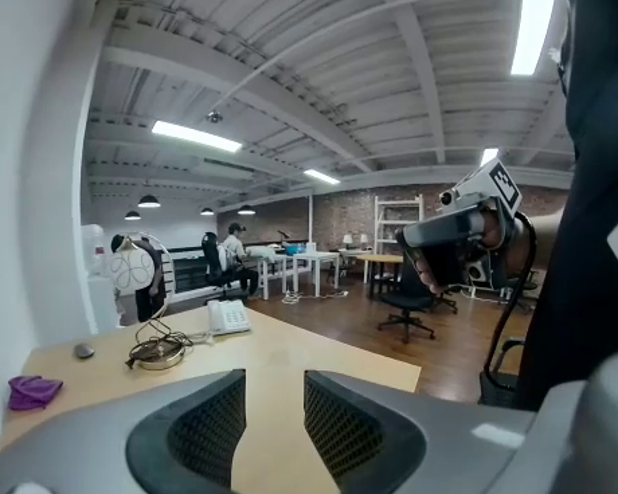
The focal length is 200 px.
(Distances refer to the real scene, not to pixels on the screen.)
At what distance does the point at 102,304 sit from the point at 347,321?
272.9cm

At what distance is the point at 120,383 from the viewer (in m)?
0.317

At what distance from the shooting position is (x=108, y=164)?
3082 millimetres

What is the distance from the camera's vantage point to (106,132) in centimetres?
191.2

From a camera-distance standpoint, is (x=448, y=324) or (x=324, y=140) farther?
(x=324, y=140)

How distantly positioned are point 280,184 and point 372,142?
2.826m

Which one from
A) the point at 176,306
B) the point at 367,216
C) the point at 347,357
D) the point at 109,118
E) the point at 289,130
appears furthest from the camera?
the point at 367,216

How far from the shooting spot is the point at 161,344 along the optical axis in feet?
1.613

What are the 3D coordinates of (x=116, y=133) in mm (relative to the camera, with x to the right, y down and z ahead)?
(-2700, -1829, 2030)

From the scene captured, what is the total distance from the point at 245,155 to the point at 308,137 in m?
1.383

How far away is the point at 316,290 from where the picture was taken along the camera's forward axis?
12.263 ft

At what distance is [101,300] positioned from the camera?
1072 millimetres

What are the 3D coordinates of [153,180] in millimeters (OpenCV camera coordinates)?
(-3633, -1751, 3984)

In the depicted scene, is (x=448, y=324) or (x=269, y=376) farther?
(x=448, y=324)

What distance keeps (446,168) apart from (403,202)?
124.7 centimetres

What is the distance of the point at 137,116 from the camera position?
6.601ft

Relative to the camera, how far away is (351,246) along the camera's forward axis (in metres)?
5.235

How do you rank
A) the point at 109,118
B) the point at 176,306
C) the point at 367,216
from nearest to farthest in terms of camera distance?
the point at 109,118 → the point at 176,306 → the point at 367,216

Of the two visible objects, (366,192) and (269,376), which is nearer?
(269,376)

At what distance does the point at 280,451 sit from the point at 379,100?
3389 mm

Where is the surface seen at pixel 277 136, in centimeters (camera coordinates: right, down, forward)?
(-51.3, -202.8, 350.2)

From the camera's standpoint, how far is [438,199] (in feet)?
14.336

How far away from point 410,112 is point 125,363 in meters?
3.816
